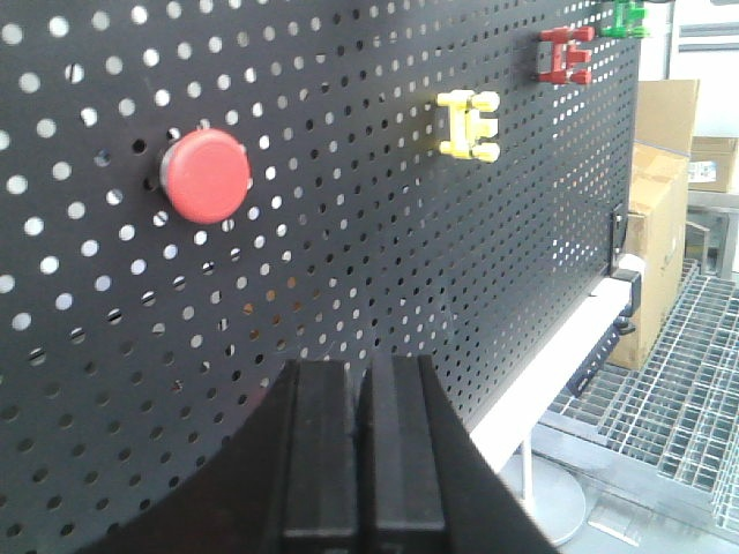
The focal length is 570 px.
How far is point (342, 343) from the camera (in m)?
0.352
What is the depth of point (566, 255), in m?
0.614
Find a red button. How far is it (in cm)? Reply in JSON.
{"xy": [206, 176], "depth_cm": 23.2}
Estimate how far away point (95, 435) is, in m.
0.238
